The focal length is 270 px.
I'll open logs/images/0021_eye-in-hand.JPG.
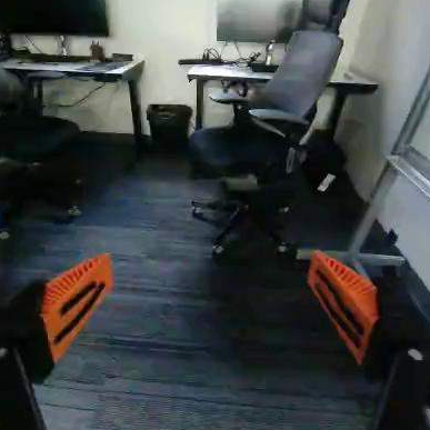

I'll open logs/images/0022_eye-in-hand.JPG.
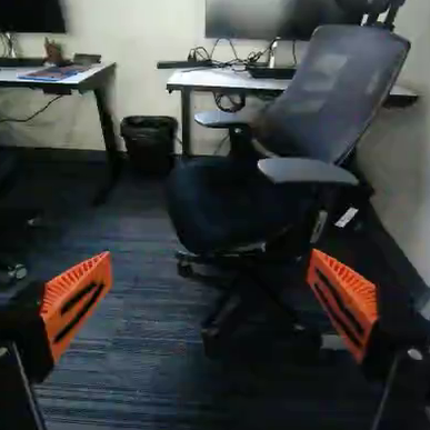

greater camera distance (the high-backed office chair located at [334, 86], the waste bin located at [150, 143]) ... waste bin
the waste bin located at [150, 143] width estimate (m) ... 0.34
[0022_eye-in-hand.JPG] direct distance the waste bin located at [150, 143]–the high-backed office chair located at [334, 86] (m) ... 1.27
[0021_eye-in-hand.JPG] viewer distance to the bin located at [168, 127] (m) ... 2.25
